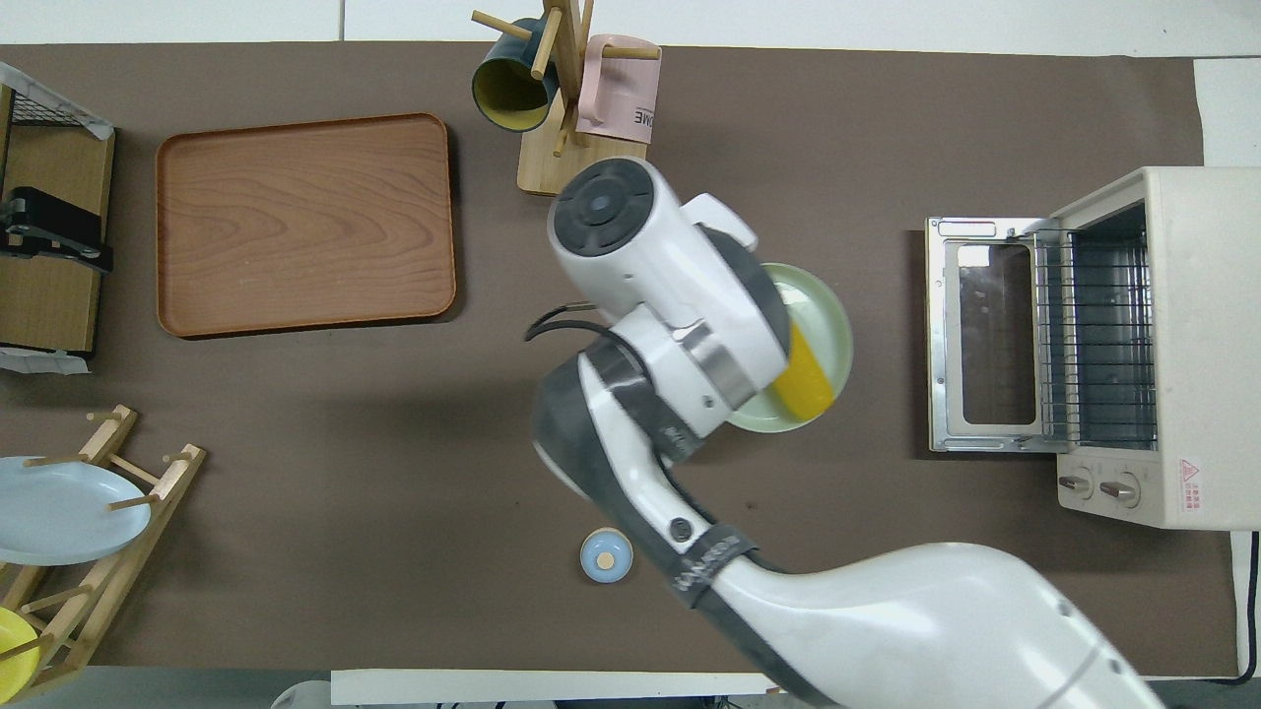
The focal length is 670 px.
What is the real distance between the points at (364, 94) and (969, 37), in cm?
79.9
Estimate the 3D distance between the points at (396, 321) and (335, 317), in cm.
7.4
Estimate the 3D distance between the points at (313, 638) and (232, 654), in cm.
9.8
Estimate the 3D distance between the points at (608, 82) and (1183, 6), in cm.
81.0
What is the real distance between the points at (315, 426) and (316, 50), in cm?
48.9
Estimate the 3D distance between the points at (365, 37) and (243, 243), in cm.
31.1
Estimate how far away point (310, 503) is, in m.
0.83
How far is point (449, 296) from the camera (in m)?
0.85
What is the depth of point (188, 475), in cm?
82.4
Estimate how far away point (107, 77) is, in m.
0.89
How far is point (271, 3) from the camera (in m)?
0.89
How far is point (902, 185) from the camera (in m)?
0.88
